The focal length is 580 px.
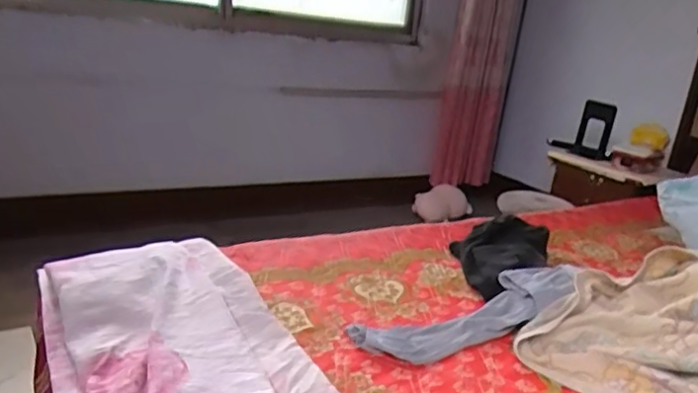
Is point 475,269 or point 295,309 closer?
point 295,309

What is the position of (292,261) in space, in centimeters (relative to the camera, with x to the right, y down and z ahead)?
(-12.5, 14.2, 128.2)

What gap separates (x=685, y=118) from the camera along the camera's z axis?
2527mm

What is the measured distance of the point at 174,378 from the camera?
74.0 centimetres

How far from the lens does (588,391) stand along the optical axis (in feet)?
2.987

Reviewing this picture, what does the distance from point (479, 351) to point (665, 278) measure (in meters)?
0.353

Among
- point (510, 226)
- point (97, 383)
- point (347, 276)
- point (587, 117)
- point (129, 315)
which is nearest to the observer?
point (97, 383)

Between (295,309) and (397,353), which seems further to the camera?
(295,309)

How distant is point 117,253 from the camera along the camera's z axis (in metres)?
1.122

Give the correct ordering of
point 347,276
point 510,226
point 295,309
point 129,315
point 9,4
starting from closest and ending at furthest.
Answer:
point 129,315, point 295,309, point 347,276, point 510,226, point 9,4

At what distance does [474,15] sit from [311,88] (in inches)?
33.54

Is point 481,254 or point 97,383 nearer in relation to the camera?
point 97,383

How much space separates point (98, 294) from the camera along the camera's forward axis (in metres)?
0.922

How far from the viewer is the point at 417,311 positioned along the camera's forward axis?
110.5cm

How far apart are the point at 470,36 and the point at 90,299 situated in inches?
92.08

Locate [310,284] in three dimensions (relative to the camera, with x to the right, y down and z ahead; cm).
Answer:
(-7.2, 16.8, 110.5)

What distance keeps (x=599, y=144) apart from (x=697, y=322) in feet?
6.280

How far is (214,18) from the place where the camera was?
2.155 metres

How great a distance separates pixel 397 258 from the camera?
4.310 ft

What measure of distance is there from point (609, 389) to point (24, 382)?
1.425 metres

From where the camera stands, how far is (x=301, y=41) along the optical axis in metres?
2.478

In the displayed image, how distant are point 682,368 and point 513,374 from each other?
24.2 cm

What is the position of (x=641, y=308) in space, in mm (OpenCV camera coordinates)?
(510, 196, 1019)
